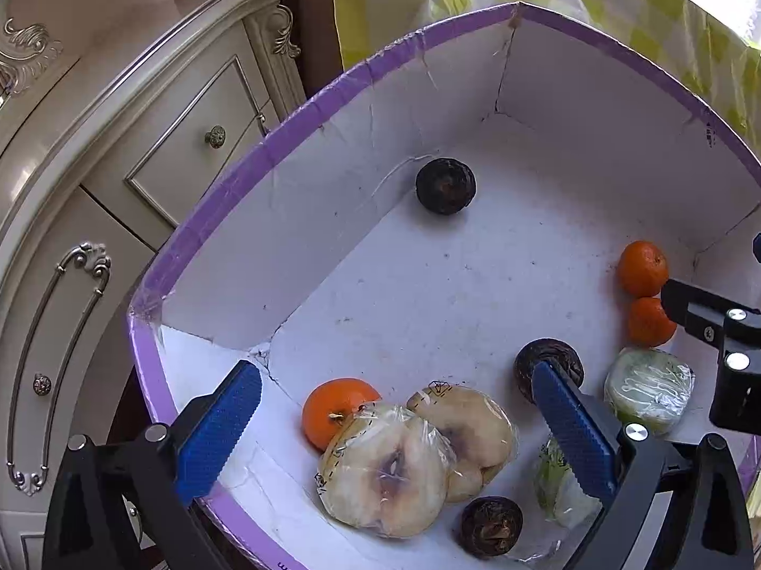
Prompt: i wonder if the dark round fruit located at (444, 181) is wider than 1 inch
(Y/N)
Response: Y

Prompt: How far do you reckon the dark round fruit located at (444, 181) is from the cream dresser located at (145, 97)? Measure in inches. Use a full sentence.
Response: The dark round fruit located at (444, 181) and the cream dresser located at (145, 97) are 11.4 inches apart.

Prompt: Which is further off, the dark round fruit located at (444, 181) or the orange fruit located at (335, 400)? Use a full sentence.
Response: Of the dark round fruit located at (444, 181) and the orange fruit located at (335, 400), the one with the larger depth is the dark round fruit.

